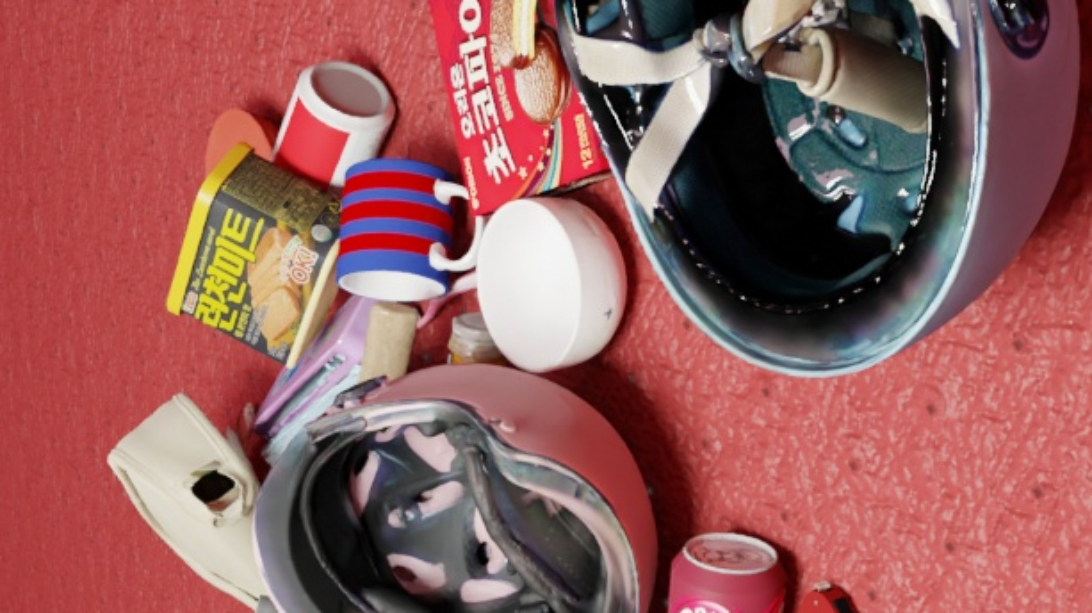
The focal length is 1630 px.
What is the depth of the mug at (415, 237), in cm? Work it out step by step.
Opposite edges: (407, 159), (407, 303)
True size ≈ 9.4 cm
Size in pixels = 303 - 159 = 144 px
Distance from the camera = focal length × true size / size in pixels = 1630 × 9.4 / 144 = 106.4 cm
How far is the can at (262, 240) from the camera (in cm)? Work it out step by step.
Opposite edges: (292, 173), (225, 334)
True size ≈ 12.3 cm
Size in pixels = √((292 - 225)² + (334 - 173)²) = 174 px
Distance from the camera = focal length × true size / size in pixels = 1630 × 12.3 / 174 = 115.2 cm
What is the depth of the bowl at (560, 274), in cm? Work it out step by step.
Opposite edges: (550, 196), (550, 372)
True size ≈ 10.6 cm
Size in pixels = 372 - 196 = 176 px
Distance from the camera = focal length × true size / size in pixels = 1630 × 10.6 / 176 = 98.2 cm
